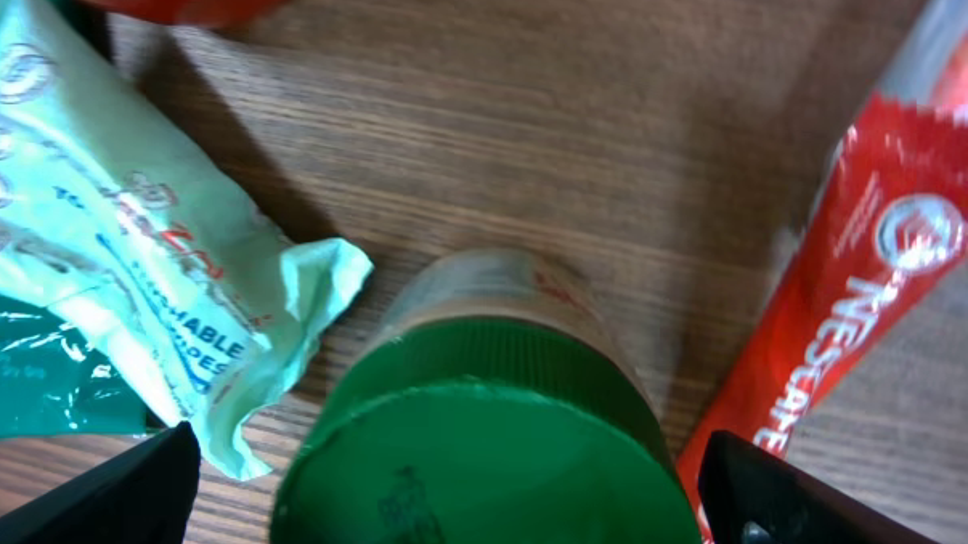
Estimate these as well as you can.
Input: Horizontally speaking, is the green lid at pixel (487, 459) between the red Nestle sachet at pixel (848, 299) and the right edge of the image?
Output: no
Input: If you rotated the image a full 360 degrees, which side of the green lid at pixel (487, 459) would the red Nestle sachet at pixel (848, 299) be on, right or left?
Output: right
Input: A robot ignoring depth compares the image sizes of the green lid at pixel (487, 459) and the red Nestle sachet at pixel (848, 299). Would it underestimate or overestimate the true size of the green lid at pixel (487, 459) relative to the red Nestle sachet at pixel (848, 299)?
Output: overestimate
Input: Reading the camera's view from left to right, is the gripper reached before the pale green packet at pixel (119, 249)?
Output: no
